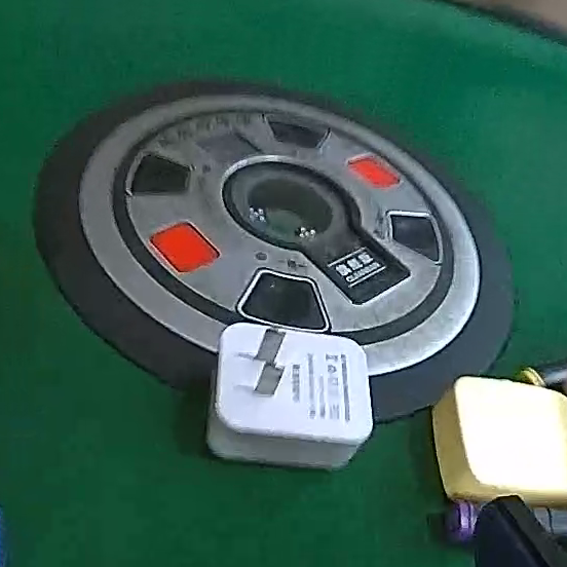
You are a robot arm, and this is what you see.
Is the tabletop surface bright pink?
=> No, the tabletop surface is green.
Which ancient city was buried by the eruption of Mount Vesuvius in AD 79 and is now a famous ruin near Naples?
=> Pompeii
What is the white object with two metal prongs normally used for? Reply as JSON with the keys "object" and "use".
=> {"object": "white plug-in charger", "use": "plugging into a wall socket to charge electronic devices"}
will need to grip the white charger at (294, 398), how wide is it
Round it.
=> Around 5 centimeters.
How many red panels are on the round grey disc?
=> There are two red panels on the disc.
